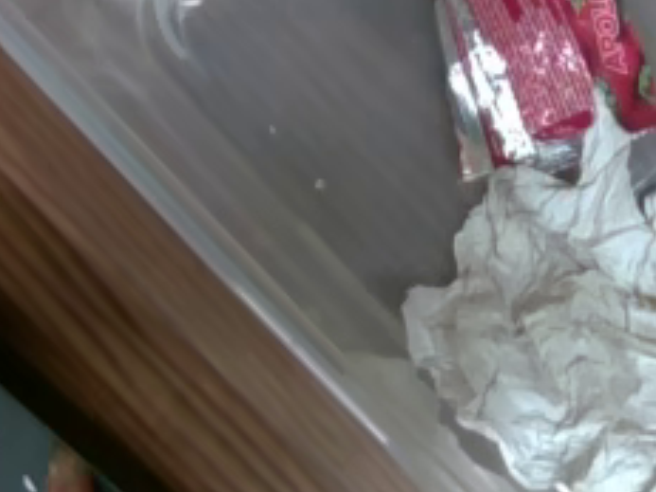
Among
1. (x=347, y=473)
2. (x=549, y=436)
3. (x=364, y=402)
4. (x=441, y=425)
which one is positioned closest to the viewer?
(x=364, y=402)

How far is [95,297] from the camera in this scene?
0.33 m

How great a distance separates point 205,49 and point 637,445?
0.19m

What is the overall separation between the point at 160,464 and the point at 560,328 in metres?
0.14

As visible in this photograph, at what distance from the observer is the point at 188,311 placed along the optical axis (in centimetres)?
32.6

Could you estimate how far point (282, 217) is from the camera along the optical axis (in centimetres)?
31.8

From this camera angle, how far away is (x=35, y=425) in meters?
0.33

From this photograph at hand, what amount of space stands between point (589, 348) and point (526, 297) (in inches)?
1.02

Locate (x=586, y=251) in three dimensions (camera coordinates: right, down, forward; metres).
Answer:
(0.080, 0.001, 0.281)

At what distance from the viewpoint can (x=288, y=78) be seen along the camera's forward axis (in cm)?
31.7

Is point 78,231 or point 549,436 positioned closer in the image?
point 549,436

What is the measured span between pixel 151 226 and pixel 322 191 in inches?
2.25

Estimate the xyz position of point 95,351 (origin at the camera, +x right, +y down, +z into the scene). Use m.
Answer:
(-0.075, 0.036, 0.330)

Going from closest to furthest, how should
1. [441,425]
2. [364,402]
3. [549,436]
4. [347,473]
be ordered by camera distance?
[364,402]
[549,436]
[441,425]
[347,473]

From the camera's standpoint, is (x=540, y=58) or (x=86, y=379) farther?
(x=86, y=379)

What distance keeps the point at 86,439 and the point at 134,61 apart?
0.409 ft

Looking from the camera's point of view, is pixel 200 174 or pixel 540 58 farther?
pixel 200 174

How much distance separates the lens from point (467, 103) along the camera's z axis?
0.30 metres

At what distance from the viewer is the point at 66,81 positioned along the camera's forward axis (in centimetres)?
22.5

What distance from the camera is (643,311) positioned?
0.28 m

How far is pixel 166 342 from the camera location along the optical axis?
12.89 inches

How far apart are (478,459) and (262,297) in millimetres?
116

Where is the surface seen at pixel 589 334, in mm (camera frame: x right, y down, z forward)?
(80, 27, 278)
